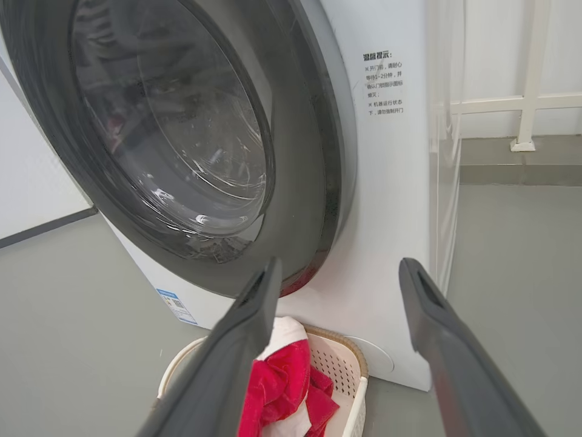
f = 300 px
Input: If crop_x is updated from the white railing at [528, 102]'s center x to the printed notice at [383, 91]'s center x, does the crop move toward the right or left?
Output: left
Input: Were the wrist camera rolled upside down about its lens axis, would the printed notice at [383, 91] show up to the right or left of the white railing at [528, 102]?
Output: right
